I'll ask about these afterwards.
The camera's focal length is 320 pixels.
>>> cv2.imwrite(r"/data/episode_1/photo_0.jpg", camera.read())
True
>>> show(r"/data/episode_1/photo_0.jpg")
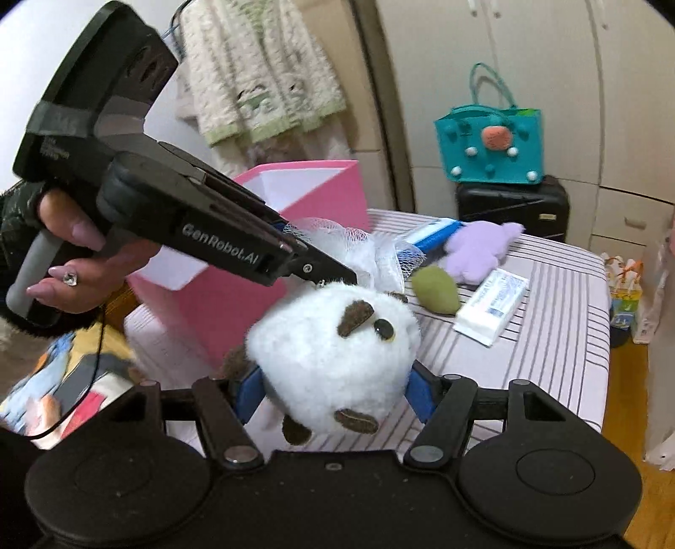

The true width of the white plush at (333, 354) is 7.3 cm.
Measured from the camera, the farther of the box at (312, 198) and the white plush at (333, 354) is the box.
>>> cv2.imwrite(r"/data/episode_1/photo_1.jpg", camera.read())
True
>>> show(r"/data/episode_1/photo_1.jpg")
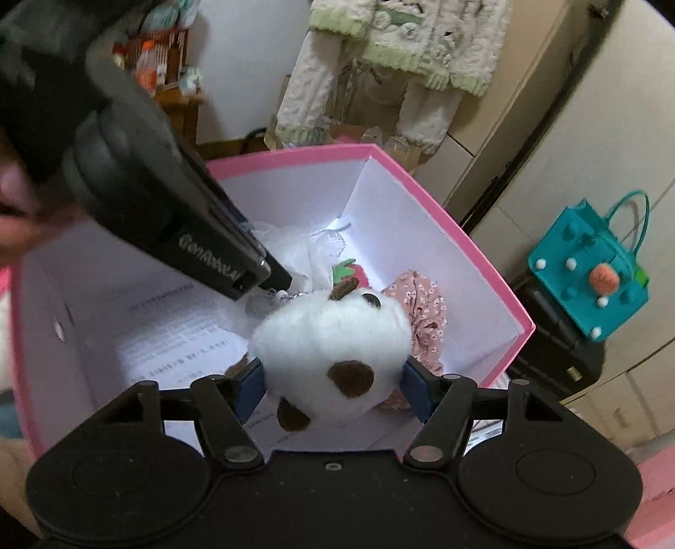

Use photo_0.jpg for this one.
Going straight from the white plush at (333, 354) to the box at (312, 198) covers 23.0 cm.
